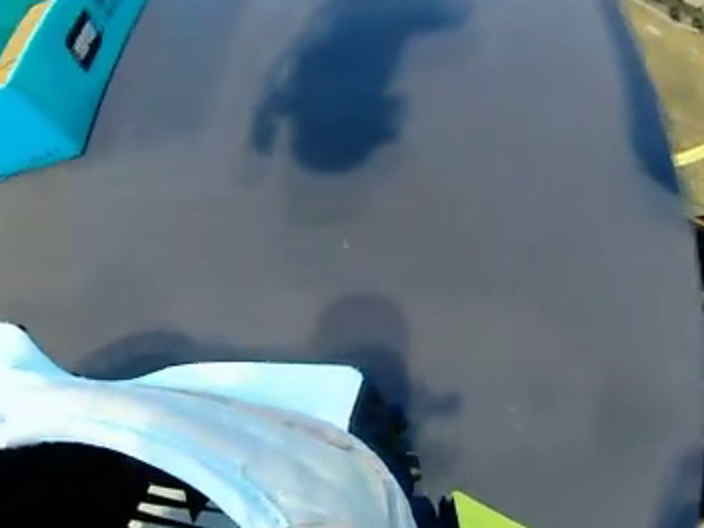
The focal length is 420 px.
the spot at pixel (517, 261) camera distance (m): 0.337
the spot at pixel (325, 343) camera distance (m): 0.321
the spot at pixel (471, 147) camera distance (m): 0.366
the spot at pixel (695, 327) camera distance (m): 0.319
the spot at pixel (411, 437) camera distance (m): 0.300
